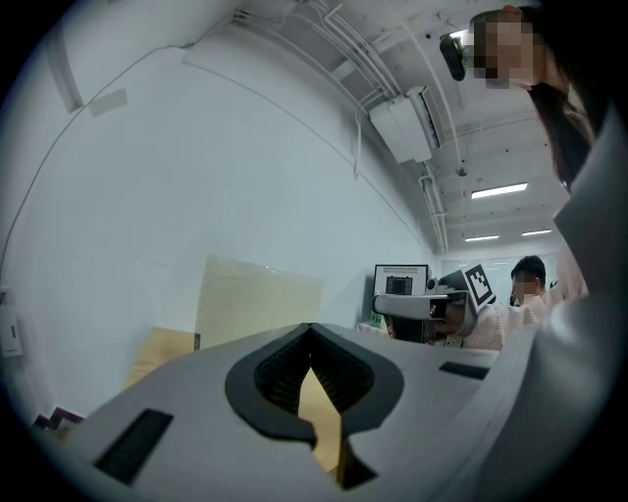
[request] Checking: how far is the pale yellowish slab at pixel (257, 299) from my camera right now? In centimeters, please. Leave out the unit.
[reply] 25.0
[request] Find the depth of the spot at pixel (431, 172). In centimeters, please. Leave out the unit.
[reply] 197.6
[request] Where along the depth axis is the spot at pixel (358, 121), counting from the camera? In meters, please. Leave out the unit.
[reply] 1.382
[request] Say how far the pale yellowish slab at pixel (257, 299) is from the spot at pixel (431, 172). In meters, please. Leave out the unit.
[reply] 3.091
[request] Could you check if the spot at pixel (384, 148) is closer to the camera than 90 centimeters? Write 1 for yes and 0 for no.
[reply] 0
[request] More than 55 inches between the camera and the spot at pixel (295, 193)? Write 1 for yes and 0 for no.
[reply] 0
